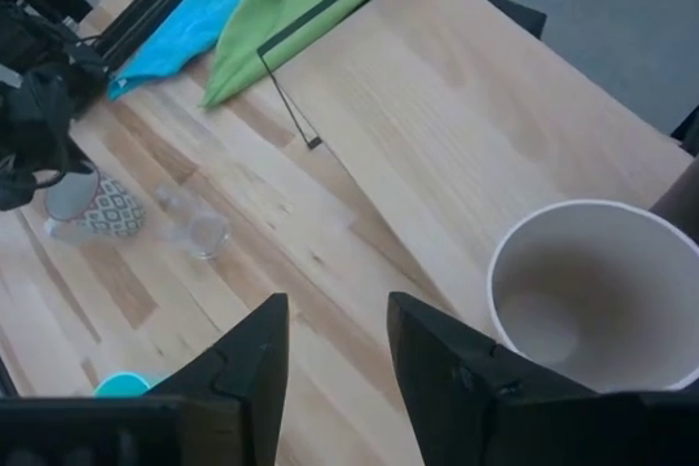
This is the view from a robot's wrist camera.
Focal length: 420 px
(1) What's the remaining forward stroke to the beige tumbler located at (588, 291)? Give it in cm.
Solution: Approximately 11.7 centimetres
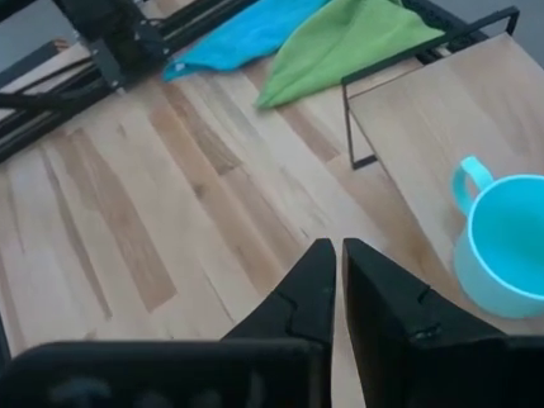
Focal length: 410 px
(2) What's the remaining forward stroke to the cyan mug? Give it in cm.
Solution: Approximately 18.5 centimetres
